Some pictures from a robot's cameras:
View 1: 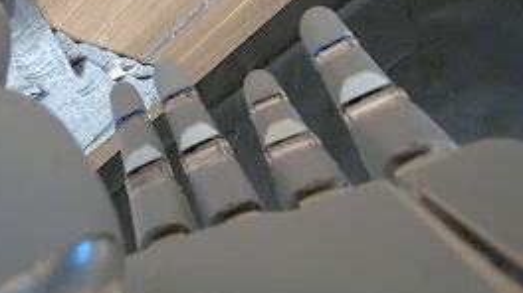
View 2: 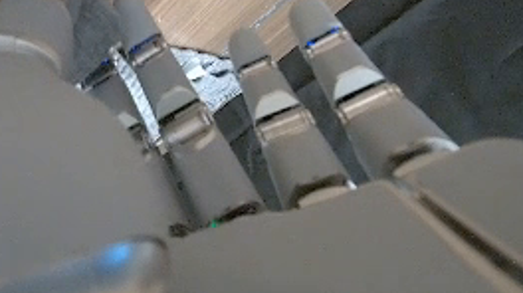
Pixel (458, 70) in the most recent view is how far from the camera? Somewhere near 23.9 inches.
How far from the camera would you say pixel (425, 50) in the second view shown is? Estimated at 24.1 inches.
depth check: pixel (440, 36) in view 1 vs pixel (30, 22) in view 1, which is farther Pixel (440, 36) in view 1 is deeper.
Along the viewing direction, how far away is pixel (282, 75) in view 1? The camera is 26.6 inches from pixel (282, 75) in view 1.
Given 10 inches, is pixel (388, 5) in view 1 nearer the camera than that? No
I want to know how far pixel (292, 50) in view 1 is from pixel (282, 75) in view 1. The distance is about 1.4 inches.
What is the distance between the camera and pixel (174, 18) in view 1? 15.7 inches from the camera.
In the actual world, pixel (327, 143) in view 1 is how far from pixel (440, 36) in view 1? approx 7.1 inches
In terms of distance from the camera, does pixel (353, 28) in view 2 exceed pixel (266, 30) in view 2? Yes
